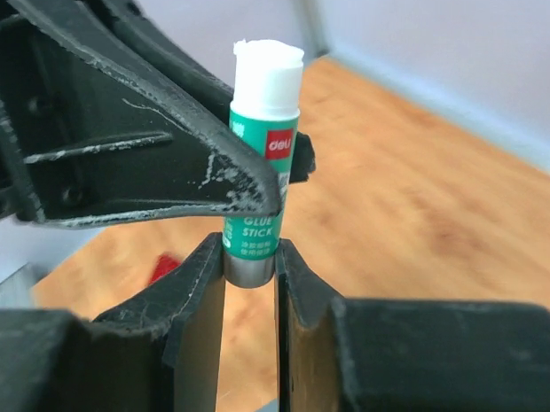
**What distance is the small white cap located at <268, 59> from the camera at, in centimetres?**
9.7 centimetres

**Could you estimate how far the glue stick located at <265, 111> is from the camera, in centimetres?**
10.1 centimetres

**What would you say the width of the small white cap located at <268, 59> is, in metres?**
0.017 metres

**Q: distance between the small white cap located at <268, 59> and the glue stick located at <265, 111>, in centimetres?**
1.3 centimetres

